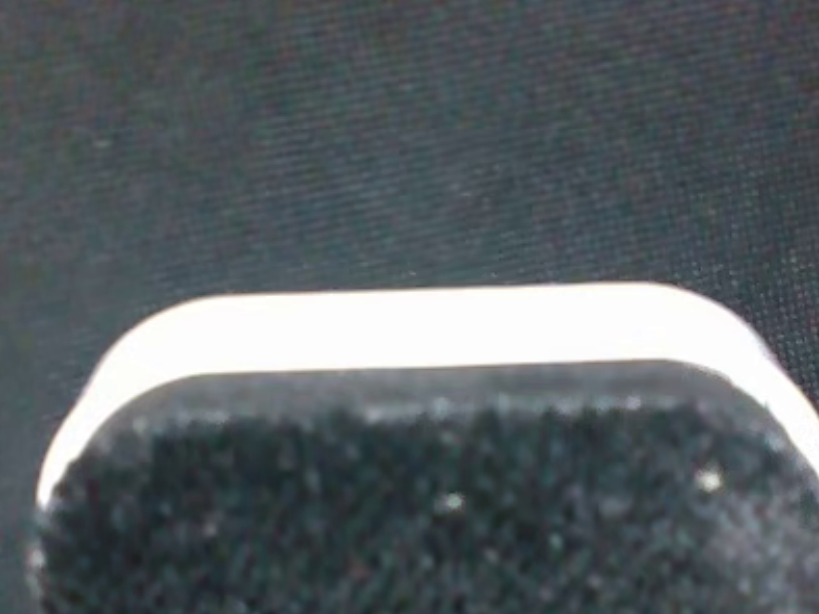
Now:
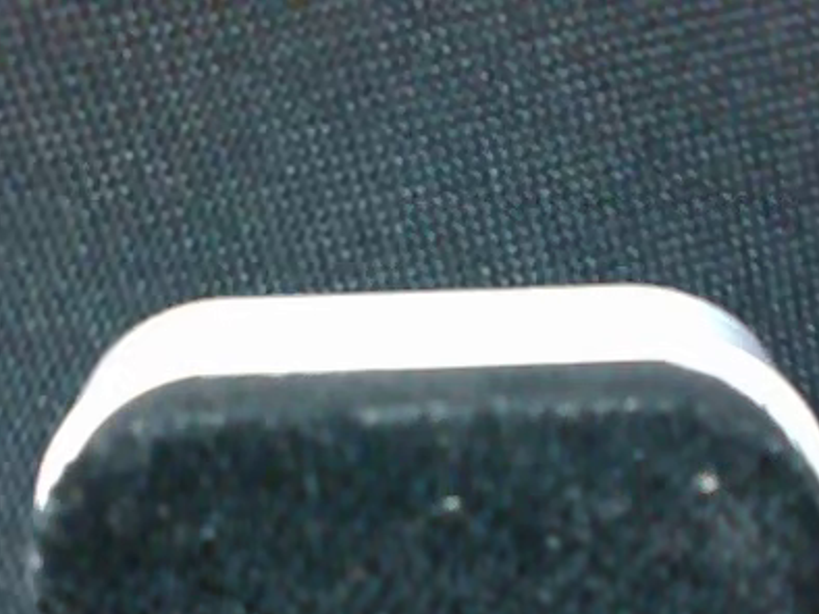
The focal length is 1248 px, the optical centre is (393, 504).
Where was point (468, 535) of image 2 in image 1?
moved
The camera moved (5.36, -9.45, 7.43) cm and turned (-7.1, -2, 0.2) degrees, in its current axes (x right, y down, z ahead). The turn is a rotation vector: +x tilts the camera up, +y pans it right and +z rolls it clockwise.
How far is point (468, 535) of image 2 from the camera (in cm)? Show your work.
Match in image 1: it moved, so can't triangulate
Depth ≈ 8.3 cm
